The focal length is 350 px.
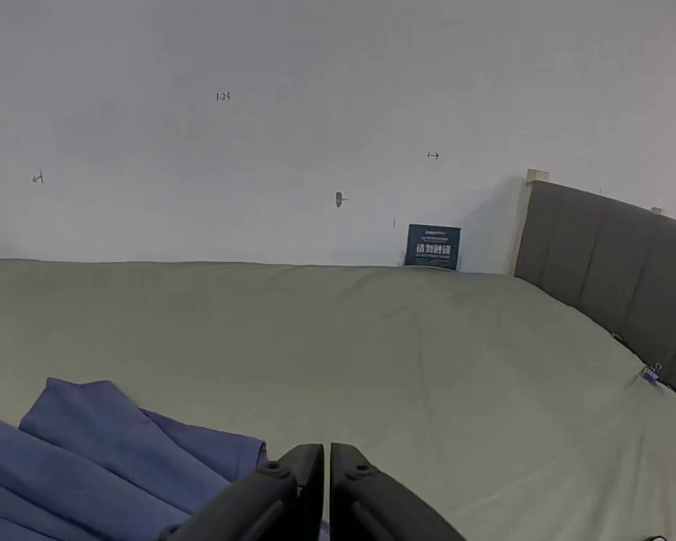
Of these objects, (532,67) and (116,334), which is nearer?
(116,334)

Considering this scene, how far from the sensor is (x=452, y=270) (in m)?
1.069

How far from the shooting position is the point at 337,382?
1.545 feet

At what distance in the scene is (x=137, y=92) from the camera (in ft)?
2.630

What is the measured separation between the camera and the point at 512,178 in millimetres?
1037

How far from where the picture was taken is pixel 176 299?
2.255ft

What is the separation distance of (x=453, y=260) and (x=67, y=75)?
1360mm

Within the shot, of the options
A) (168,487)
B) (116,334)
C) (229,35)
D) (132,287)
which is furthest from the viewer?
(229,35)

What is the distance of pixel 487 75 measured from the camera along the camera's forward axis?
0.915 meters

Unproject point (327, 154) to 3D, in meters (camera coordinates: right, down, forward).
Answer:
(-0.028, -0.325, 0.946)

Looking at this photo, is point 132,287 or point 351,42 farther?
point 351,42

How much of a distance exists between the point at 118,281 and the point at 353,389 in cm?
65.5

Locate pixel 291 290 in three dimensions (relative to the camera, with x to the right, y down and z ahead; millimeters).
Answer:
(-105, 45, 781)

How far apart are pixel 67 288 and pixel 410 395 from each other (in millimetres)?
808

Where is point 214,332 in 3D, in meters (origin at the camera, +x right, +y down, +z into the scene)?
(-0.214, 0.106, 0.571)

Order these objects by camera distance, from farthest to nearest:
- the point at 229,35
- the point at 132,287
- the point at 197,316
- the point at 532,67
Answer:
the point at 532,67
the point at 229,35
the point at 132,287
the point at 197,316

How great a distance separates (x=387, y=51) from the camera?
2.834ft

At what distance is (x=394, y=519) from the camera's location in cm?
6.1

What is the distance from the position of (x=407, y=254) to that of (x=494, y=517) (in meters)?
0.859

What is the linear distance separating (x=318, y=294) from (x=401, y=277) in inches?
10.42

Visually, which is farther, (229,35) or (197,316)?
(229,35)

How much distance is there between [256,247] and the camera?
39.49 inches

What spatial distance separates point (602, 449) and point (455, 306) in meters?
0.446
